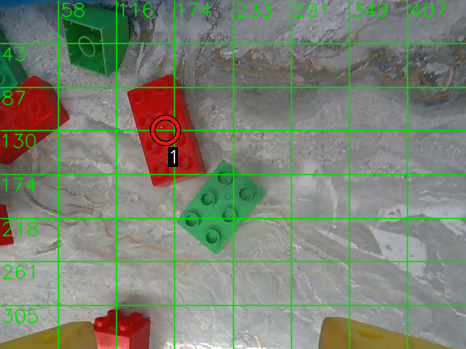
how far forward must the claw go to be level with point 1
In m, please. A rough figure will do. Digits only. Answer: 0.14
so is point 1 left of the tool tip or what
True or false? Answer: true
